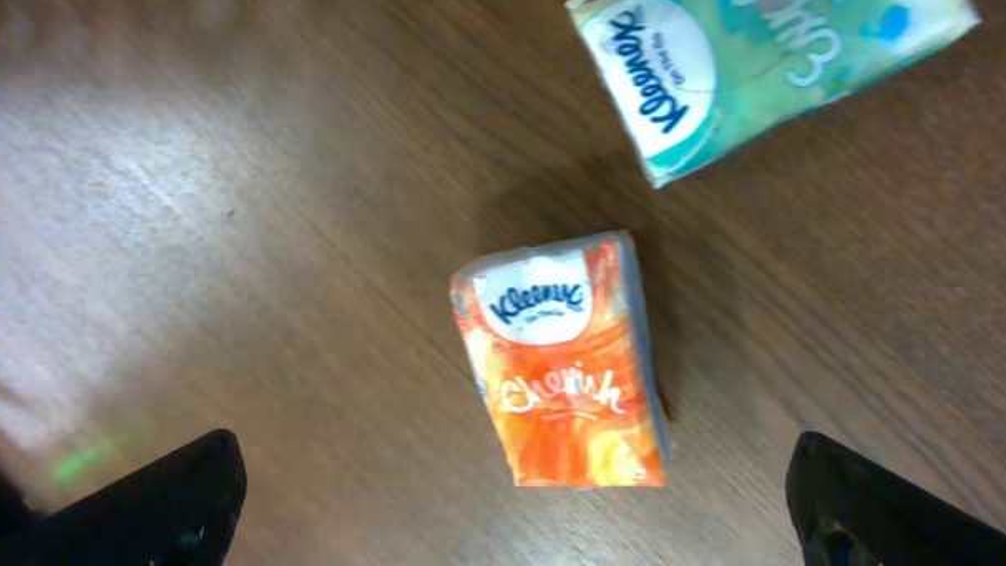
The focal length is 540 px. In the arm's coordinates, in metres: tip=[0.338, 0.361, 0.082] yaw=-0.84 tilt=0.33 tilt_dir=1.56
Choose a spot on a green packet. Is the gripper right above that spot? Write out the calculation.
Green packet: pixel (729, 48)
Where the gripper would land: (562, 342)
Gap right in the picture ~ 0.038 m
Gap up in the picture ~ 0.076 m
Picture right, in the arm's axes = (cos(yaw), sin(yaw)) = (cos(-0.84), sin(-0.84)) = (0.667, -0.745)
Picture up, in the arm's axes = (-sin(yaw), cos(yaw)) = (0.745, 0.667)
Move = gap right * picture right + gap up * picture up = 0.038 * (0.667, -0.745) + 0.076 * (0.745, 0.667) = (0.082, 0.022) m
Goal = tip + move = (0.338, 0.361) + (0.082, 0.022) = (0.420, 0.383) m
Distance to move = sqrt(0.082**2 + 0.022**2) = 0.085 m
Lined up (within 0.02 m)? 0.085 >= 0.02, so no
